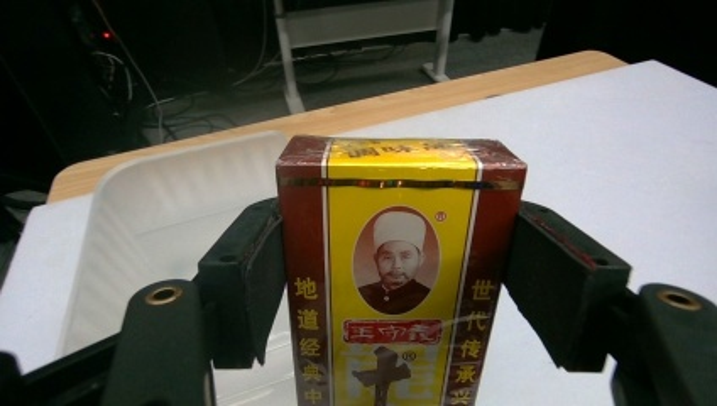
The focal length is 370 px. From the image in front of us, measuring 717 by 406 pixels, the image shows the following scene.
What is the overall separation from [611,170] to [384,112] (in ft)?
0.846

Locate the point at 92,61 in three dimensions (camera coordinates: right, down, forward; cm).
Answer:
(-90.6, -48.1, 123.6)

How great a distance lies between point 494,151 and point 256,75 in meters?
1.755

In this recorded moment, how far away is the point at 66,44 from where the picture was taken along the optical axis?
1.066m

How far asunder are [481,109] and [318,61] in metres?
1.558

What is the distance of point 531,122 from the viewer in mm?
423

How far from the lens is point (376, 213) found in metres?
0.086

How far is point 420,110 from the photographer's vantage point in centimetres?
47.0

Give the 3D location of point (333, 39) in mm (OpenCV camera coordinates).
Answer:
(-99, -653, 1462)

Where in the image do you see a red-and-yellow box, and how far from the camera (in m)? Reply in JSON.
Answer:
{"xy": [398, 271], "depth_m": 0.092}

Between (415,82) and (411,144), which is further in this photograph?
(415,82)

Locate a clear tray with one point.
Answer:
(153, 203)

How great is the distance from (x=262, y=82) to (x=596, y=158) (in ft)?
5.227

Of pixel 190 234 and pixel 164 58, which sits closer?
pixel 190 234

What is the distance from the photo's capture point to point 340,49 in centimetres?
180.0

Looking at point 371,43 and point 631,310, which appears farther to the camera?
point 371,43

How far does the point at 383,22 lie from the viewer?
1.467 metres

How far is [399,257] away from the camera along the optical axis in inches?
3.57

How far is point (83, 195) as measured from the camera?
38.2 centimetres
